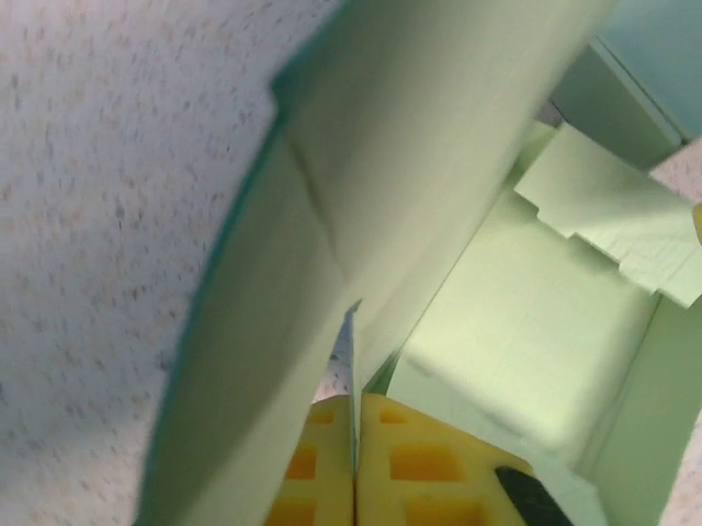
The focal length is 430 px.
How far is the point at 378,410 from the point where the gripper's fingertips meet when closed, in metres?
0.015

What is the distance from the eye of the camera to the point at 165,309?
0.187 metres

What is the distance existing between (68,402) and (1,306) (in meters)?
0.051

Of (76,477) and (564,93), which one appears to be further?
(564,93)

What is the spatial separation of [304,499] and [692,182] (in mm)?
290

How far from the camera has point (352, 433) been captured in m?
0.070

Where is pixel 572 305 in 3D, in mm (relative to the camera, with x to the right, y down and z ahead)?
(110, 21, 210)

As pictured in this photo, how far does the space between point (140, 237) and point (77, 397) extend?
7.2 centimetres

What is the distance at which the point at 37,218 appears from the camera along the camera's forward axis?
0.620 ft

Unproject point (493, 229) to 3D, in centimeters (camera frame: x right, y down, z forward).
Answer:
(7.1, -1.6, 21.4)

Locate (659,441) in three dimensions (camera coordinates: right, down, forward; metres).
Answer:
(0.130, 0.075, 0.177)

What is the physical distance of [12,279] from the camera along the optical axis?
7.14 inches

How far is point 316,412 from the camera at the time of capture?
0.080 m

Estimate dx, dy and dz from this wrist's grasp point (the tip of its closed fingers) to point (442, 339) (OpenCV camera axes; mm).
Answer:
(42, 2, 107)

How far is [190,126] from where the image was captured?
210 mm

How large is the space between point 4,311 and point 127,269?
51 millimetres

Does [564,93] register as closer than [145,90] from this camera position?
No

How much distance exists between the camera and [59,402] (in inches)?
6.79

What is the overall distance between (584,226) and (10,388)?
25.6cm

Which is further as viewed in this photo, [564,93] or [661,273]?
[564,93]

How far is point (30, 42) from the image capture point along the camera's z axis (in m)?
0.209

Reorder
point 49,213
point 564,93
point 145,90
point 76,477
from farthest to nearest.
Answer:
point 564,93 > point 145,90 > point 49,213 > point 76,477

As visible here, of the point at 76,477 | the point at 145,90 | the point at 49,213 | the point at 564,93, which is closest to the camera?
the point at 76,477

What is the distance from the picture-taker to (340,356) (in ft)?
0.634

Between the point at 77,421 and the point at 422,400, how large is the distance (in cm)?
14.1

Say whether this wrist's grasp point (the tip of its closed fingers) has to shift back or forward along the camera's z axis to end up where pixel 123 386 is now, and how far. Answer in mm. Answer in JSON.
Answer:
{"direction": "forward", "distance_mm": 84}

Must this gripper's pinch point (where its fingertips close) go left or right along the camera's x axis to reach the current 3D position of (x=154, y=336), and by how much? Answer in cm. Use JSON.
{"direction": "left", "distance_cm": 8.6}
